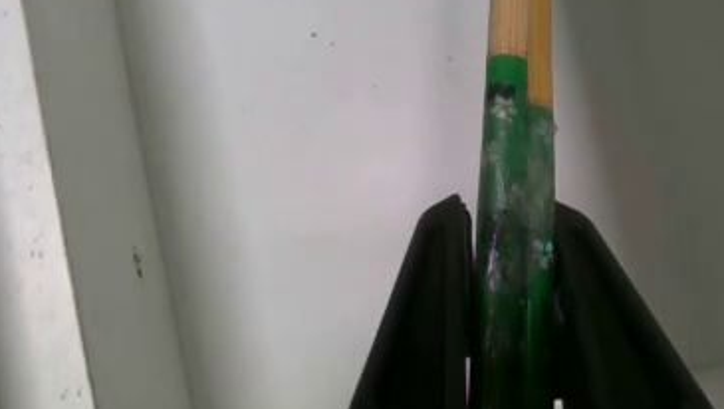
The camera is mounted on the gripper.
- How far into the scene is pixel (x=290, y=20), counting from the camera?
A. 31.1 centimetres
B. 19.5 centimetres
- A. 31.1 centimetres
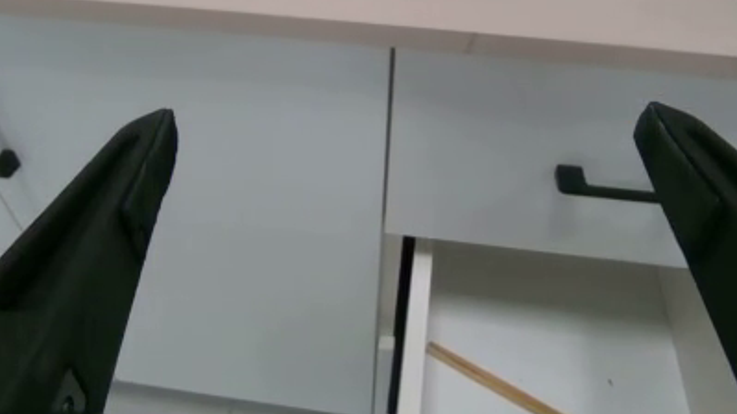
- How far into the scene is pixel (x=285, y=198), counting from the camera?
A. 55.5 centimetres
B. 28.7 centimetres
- A. 55.5 centimetres
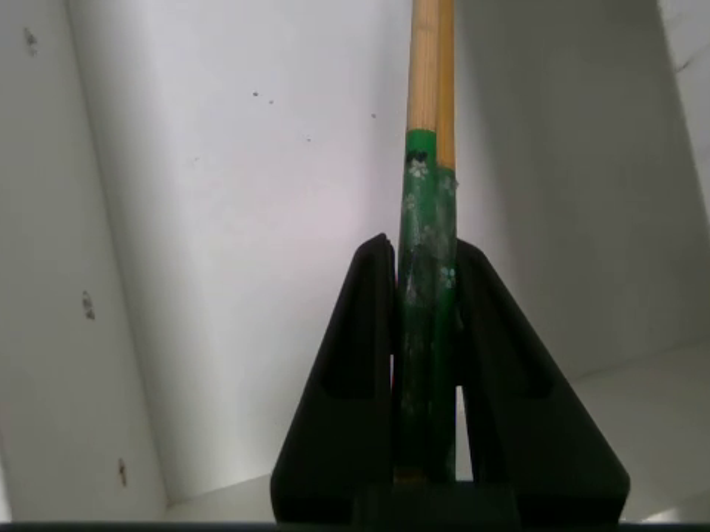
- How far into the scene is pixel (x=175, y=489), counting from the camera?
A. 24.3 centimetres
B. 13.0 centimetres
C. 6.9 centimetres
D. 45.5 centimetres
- A. 24.3 centimetres
